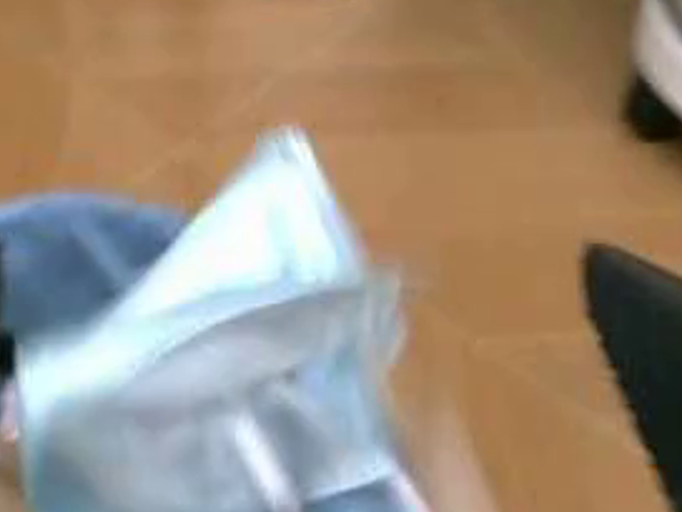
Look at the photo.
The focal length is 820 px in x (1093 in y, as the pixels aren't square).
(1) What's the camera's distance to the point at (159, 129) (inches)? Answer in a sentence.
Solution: The depth of the point at (159, 129) is 39.7 in.
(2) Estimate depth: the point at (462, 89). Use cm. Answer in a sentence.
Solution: Along the camera's viewing axis, the point at (462, 89) is 110.1 cm out.
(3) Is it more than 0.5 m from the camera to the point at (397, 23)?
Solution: Yes.
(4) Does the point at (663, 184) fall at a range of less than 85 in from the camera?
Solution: Yes.
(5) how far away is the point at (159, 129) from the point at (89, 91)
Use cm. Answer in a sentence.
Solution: The distance of the point at (89, 91) from the point at (159, 129) is about 13.0 cm.
